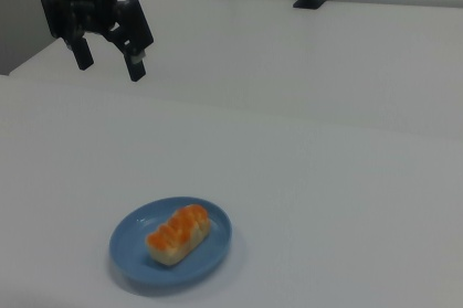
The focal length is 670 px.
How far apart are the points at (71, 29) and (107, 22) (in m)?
0.061
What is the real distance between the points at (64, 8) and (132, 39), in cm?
10.5
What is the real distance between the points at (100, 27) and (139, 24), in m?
0.049
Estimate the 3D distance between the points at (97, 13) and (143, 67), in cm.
8.4
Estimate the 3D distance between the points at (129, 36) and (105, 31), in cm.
3.3
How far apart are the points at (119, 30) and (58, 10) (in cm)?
9.4
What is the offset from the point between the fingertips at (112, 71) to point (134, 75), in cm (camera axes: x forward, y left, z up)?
-3.8, -3.2, -0.9
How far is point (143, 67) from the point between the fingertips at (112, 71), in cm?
5.6
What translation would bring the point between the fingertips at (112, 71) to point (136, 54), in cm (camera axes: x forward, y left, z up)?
-5.3, -3.7, 1.4
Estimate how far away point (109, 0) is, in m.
0.770
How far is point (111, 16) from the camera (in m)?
0.772
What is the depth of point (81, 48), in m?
0.855
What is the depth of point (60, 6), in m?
0.822
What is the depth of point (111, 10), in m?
0.767
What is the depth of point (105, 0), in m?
0.763
